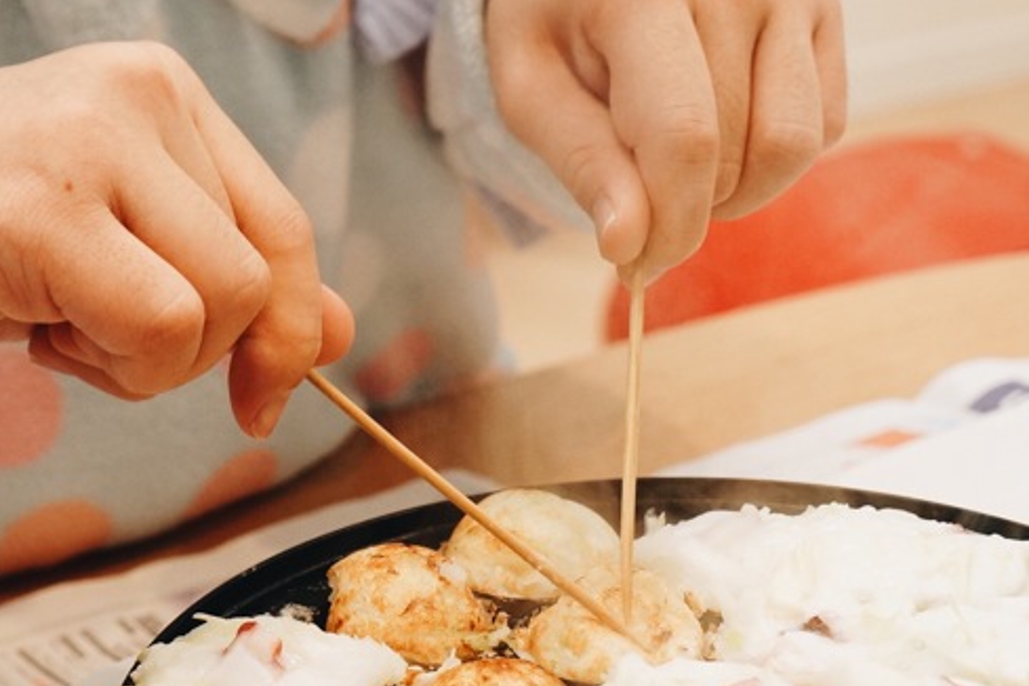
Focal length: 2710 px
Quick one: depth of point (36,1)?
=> 70.6cm
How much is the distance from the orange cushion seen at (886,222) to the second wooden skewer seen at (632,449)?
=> 58.8cm
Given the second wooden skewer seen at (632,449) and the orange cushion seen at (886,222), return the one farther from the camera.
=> The orange cushion
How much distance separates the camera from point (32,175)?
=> 54.4cm
